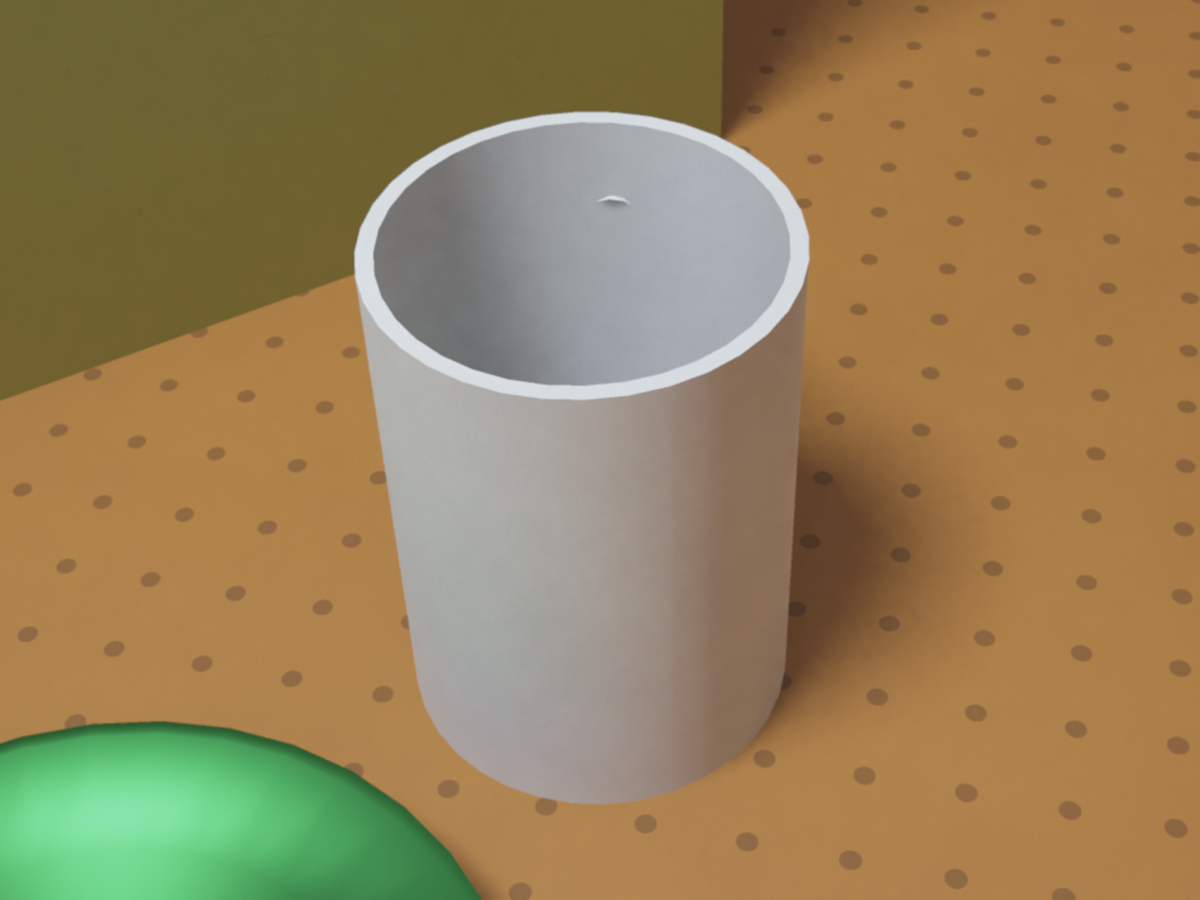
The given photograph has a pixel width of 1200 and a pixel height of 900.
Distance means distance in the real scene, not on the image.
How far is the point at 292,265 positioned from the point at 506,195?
13.2 cm

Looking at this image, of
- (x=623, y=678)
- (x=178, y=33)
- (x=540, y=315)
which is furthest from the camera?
(x=178, y=33)

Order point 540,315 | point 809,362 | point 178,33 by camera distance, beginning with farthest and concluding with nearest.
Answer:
1. point 809,362
2. point 178,33
3. point 540,315

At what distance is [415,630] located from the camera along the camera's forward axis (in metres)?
0.366

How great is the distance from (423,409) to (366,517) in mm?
118

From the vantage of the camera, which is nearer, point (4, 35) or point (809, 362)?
point (4, 35)

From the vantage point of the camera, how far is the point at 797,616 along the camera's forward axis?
398mm

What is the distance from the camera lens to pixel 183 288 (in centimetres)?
45.8

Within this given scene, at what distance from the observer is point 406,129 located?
0.461 m

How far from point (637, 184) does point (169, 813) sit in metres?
0.143

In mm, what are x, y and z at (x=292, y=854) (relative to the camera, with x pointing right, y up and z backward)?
(-55, -72, -346)

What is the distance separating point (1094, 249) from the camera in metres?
0.479

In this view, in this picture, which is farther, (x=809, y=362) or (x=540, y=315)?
(x=809, y=362)

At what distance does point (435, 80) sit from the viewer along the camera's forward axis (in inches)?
17.97

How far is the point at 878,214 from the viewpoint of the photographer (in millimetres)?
492

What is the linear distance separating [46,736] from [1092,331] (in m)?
0.254

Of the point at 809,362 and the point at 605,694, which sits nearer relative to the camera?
the point at 605,694

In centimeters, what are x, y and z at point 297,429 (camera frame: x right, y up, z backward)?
(-6.9, 0.5, -44.2)

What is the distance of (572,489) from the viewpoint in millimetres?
307

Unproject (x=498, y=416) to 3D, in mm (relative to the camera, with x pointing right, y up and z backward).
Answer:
(-16, 5, -299)

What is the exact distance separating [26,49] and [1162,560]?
0.850ft

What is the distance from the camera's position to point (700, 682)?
34.9 centimetres

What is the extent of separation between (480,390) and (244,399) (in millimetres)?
167
